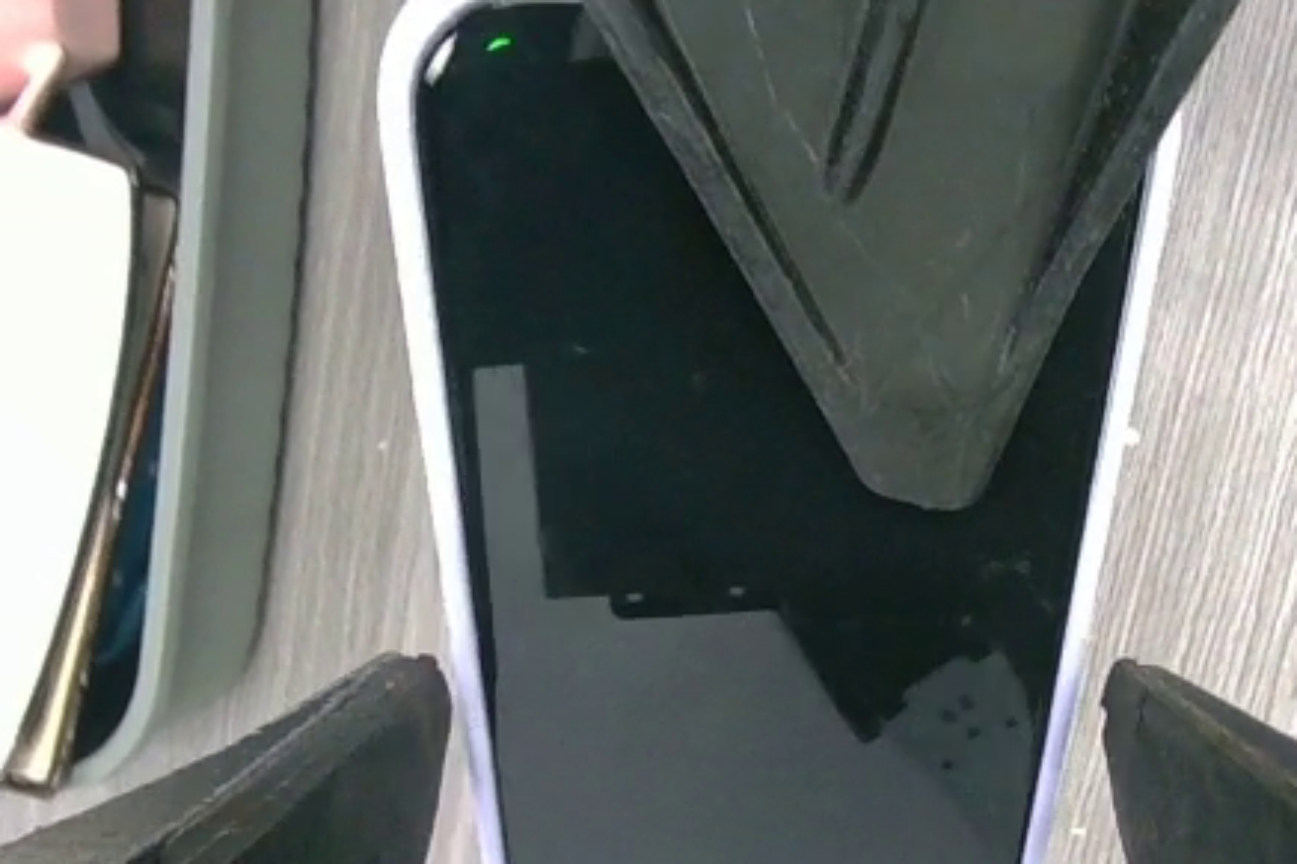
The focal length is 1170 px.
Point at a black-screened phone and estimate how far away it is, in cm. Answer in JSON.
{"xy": [743, 711], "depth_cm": 14.3}
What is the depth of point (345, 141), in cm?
40.1
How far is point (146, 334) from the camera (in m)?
0.378
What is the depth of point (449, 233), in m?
0.109
